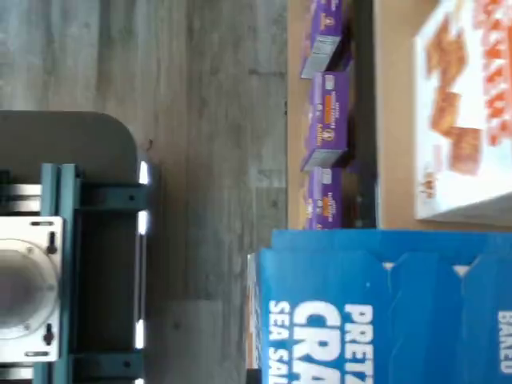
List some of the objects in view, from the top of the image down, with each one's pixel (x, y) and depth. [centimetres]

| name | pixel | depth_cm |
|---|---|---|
| purple box | [323, 37] | 86.1 |
| purple box | [326, 138] | 81.9 |
| purple box | [323, 202] | 80.6 |

